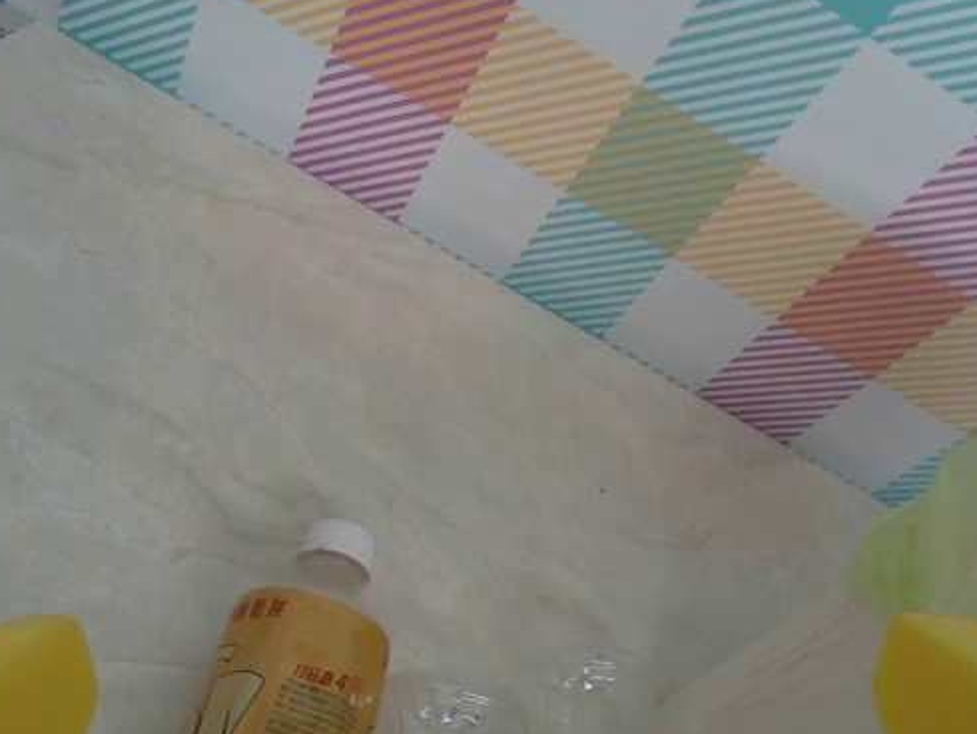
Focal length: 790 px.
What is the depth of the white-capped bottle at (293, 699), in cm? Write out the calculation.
Actual span: about 6.0 cm
Edge pixels: (213, 665), (369, 732)
Span in the image = sqrt((369 - 213)^2 + (732 - 665)^2) = 170 px
Depth = focal length * actual span / span in the image = 790 * 6.0 / 170 = 27.9 cm
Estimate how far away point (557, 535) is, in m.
0.44
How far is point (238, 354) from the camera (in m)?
0.42
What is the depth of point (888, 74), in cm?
42.9
